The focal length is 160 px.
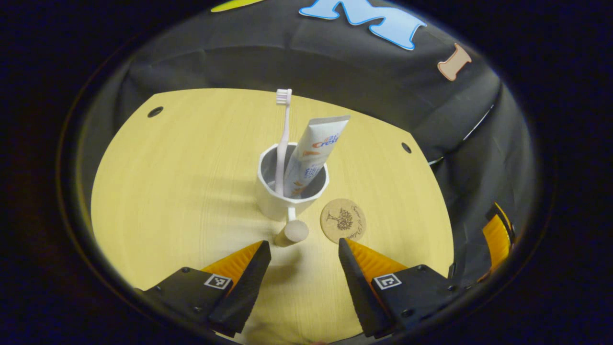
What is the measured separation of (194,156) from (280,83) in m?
0.396

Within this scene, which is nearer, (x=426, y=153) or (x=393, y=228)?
(x=393, y=228)

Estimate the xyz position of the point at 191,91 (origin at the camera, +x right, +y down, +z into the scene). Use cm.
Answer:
(-42.4, -35.3, 36.1)

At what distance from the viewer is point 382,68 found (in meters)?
0.359

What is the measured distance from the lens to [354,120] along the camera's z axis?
50.5cm

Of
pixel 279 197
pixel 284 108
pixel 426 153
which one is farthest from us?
pixel 426 153

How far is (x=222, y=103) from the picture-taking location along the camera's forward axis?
0.355 metres

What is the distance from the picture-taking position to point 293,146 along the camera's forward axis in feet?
0.631

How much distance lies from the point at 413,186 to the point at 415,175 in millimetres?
75

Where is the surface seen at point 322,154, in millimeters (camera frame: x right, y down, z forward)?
(16, -22, 144)

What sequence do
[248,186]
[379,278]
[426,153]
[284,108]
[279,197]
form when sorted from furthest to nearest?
[426,153] → [284,108] → [248,186] → [279,197] → [379,278]

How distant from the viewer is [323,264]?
209 millimetres

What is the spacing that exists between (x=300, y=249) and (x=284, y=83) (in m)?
0.543

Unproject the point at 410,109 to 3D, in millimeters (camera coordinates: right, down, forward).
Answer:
(457, -325, 498)

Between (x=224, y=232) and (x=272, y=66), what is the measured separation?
53.5 centimetres

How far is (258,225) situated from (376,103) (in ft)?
2.019

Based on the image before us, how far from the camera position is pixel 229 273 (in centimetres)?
7.6

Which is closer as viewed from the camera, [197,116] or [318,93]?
[197,116]

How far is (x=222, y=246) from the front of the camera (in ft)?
0.585

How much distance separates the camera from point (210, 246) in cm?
17.0

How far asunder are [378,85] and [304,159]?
527 millimetres

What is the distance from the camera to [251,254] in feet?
0.367

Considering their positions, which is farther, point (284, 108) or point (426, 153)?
point (426, 153)
